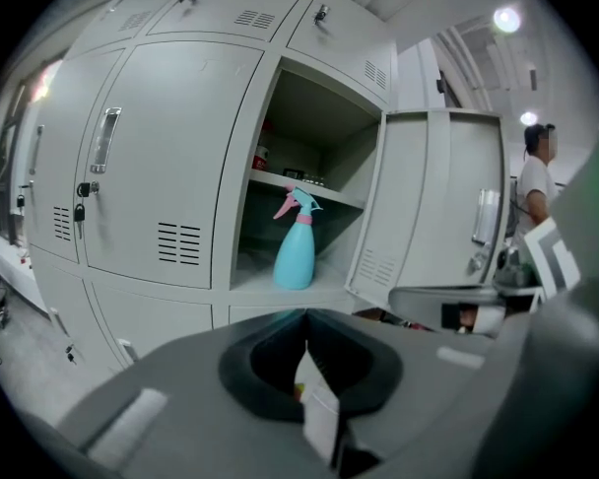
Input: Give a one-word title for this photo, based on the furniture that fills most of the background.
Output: Lockers
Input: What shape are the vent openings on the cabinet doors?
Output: They are narrow horizontal slots with a long, thin shape.
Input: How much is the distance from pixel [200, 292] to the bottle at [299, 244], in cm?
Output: ~19.2 cm.
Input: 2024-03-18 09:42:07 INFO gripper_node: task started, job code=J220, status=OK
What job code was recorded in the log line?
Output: The log line recorded the job code J220.
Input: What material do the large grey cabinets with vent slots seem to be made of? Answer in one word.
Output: Metal
